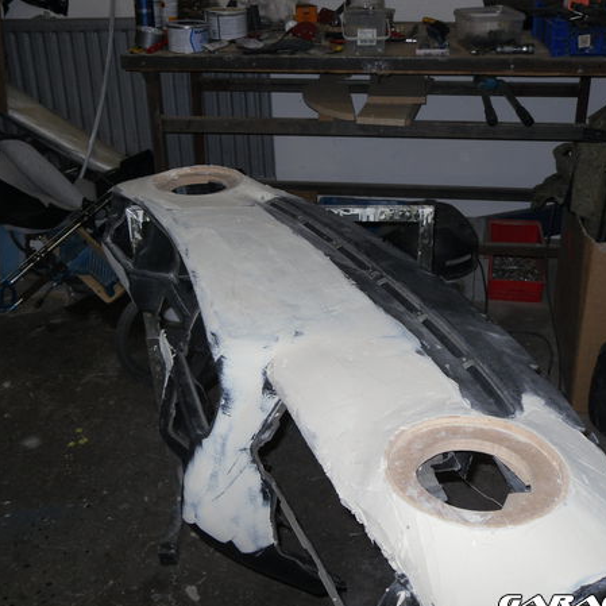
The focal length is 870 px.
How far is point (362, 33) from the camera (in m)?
2.752
